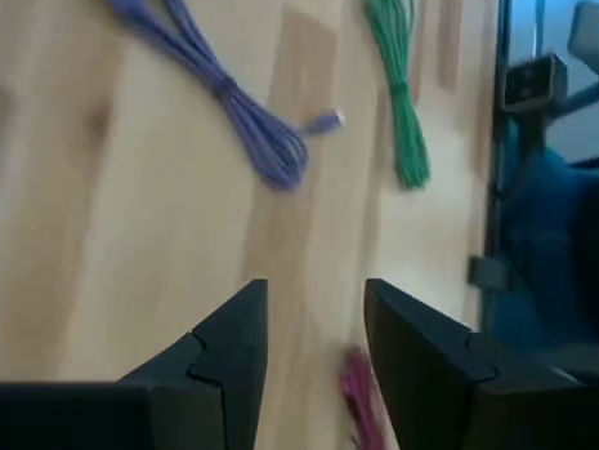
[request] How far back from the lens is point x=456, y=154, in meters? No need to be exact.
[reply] 0.38 meters
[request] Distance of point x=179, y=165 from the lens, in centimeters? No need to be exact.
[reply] 24 centimeters
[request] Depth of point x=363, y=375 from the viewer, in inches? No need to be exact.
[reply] 12 inches
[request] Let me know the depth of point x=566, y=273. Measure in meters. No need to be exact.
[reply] 0.62 meters
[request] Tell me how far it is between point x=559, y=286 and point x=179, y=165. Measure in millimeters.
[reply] 603 millimeters
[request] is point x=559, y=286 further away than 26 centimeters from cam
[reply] yep
